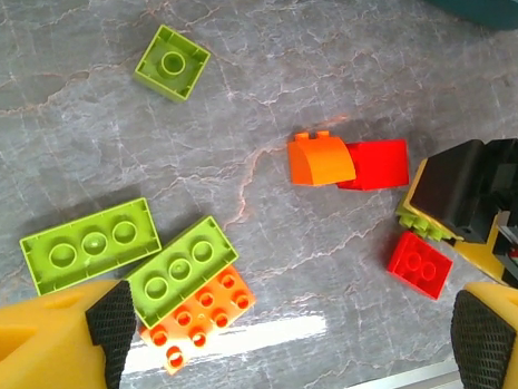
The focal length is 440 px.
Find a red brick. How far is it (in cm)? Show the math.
Pixel: (419, 265)
Endpoints: (409, 284), (431, 247)
Size in pixels = sqrt((431 - 409)^2 + (284 - 247)^2) = 43 px
Actual size: about 3.1 cm
Depth = focal length * actual size / size in pixels = 440 * 3.1 / 43 = 31.7 cm
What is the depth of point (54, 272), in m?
0.225
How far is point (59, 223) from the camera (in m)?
0.236
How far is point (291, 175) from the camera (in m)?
0.296
